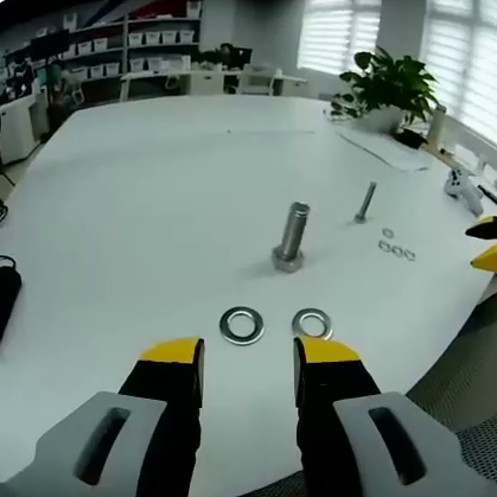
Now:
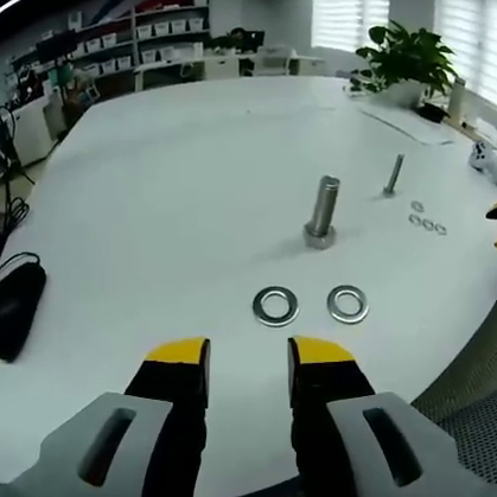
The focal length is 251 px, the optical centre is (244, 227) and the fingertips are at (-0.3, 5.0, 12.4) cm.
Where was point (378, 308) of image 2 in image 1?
[343, 331]
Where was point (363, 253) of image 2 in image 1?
[331, 276]
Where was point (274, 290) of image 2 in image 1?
[240, 310]
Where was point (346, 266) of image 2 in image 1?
[313, 289]
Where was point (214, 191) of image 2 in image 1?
[188, 210]
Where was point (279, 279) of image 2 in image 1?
[246, 300]
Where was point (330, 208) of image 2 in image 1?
[299, 234]
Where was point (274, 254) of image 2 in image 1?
[243, 275]
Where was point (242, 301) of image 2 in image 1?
[209, 320]
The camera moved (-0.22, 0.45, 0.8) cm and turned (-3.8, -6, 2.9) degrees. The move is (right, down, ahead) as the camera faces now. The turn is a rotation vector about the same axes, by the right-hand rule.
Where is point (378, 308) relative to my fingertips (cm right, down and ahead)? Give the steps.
In image 1: (343, 331)
Lens distortion: too large to triangulate
Depth ≈ 18.1 cm
Right of the camera ≈ 11.2 cm
Down from the camera ≈ 6.8 cm
From the fingertips = (right, down, depth) - fingertips = (11.2, 6.8, 18.1) - (-0.3, 5.0, 12.4) = (11.5, 1.8, 5.7) cm
Is that point where the fingertips would close? no
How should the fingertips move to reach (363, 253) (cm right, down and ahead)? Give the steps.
In image 1: (331, 276)
Lens distortion: too large to triangulate
Depth ≈ 22.7 cm
Right of the camera ≈ 11.7 cm
Down from the camera ≈ 2.5 cm
From the fingertips = (right, down, depth) - fingertips = (11.7, 2.5, 22.7) - (-0.3, 5.0, 12.4) = (12.0, -2.5, 10.3) cm
Is that point where the fingertips would close? no
